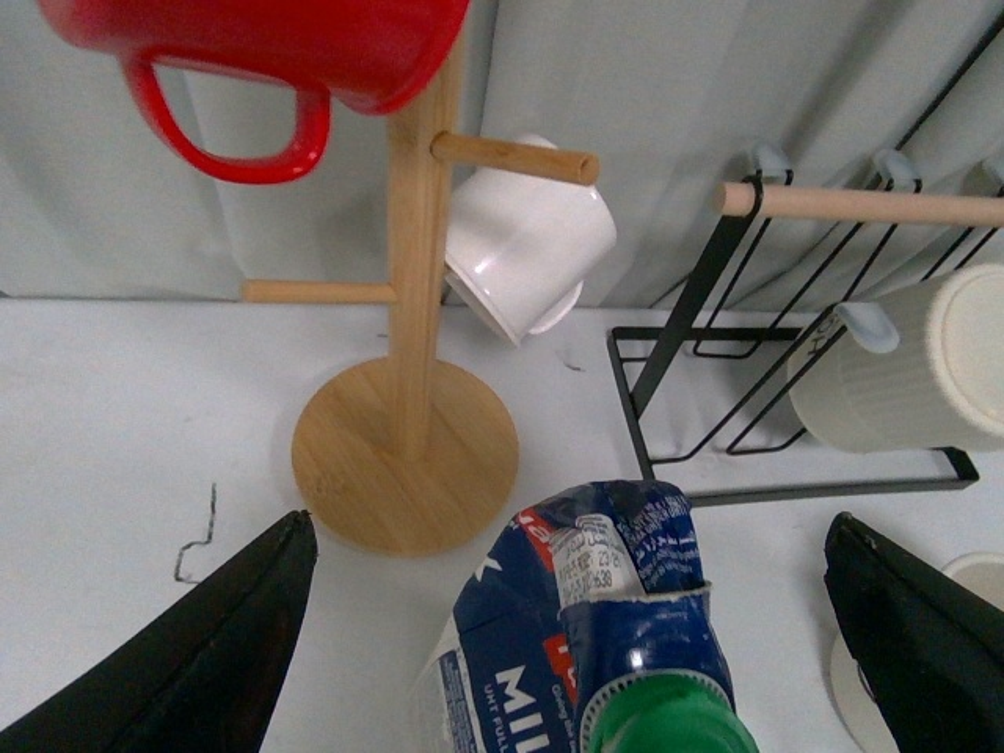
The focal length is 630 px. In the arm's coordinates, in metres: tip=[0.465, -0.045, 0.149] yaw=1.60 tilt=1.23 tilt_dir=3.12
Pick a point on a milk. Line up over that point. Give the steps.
Milk: at (620, 614)
Going straight down, the gripper lands at: (467, 702)
Offset right in the image ~ 0.018 m
Offset up in the image ~ -0.006 m, after correcting for the viewing angle (in raw pixels, the point is above the landing spot)
Image right, in the arm's axes = (cos(yaw), sin(yaw)) = (cos(1.60), sin(1.60)) = (-0.029, 1.000)
Image up, in the arm's axes = (-sin(yaw), cos(yaw)) = (-1.000, -0.029)
Move = offset right * image right + offset up * image up = 0.018 * (-0.029, 1.000) + (-0.006) * (-1.000, -0.029) = (0.005, 0.018) m
Goal = tip + move = (0.465, -0.045) + (0.005, 0.018) = (0.470, -0.027) m
Distance to move = sqrt(0.005**2 + 0.018**2) = 0.019 m
Lined up before the move (within 0.02 m)? 0.019 < 0.02, so yes
